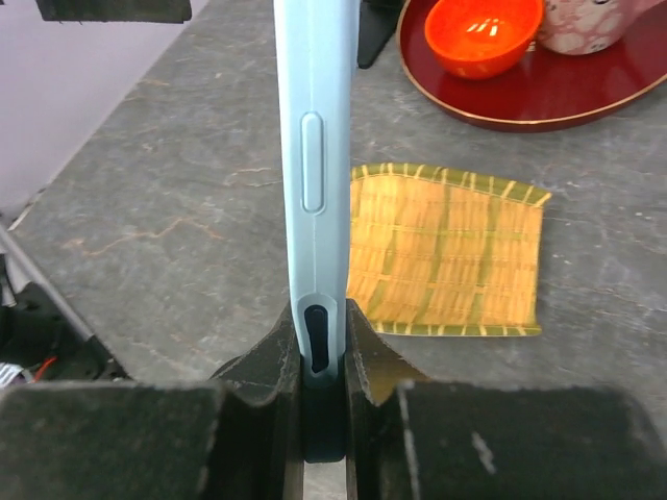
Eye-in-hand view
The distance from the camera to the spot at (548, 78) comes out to 0.419 m.
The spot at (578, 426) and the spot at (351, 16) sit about 0.063 m from each other.
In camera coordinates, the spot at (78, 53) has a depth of 0.639 m.
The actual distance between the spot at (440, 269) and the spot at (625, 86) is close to 0.253 m.
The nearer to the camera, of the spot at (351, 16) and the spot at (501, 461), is the spot at (501, 461).
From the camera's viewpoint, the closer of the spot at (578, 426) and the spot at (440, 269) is the spot at (578, 426).
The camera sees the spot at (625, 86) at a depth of 0.387 m.
